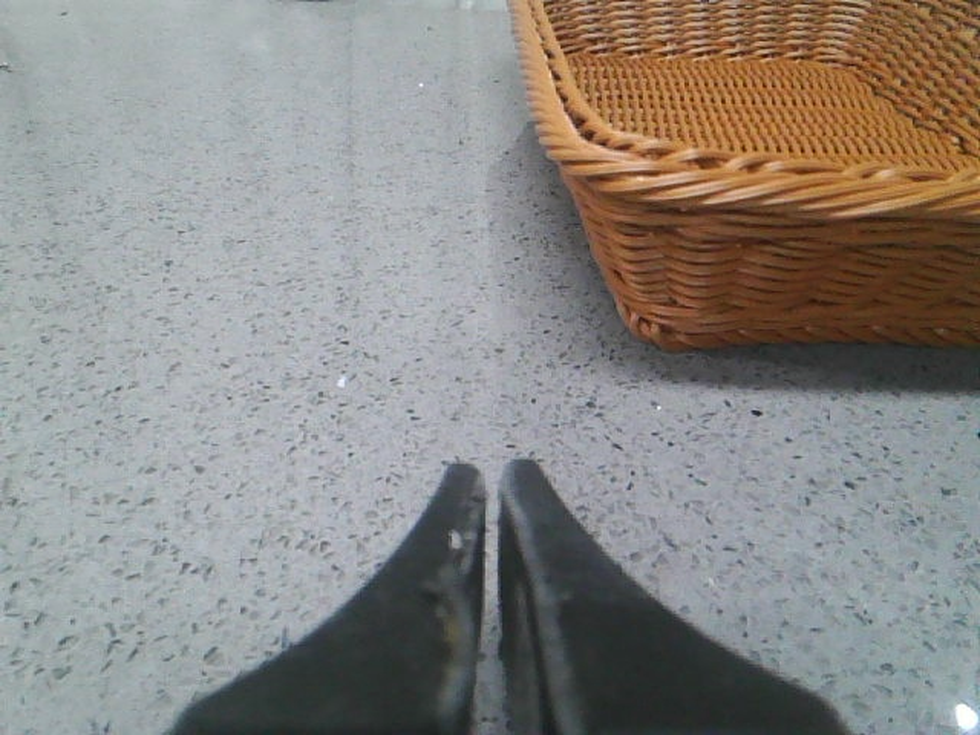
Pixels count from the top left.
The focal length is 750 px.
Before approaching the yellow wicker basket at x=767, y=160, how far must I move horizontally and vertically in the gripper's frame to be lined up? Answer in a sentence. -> Go 6.3 cm right and 4.9 cm up.
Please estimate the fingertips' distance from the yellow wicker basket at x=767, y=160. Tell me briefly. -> Around 10.9 cm, I'd say.
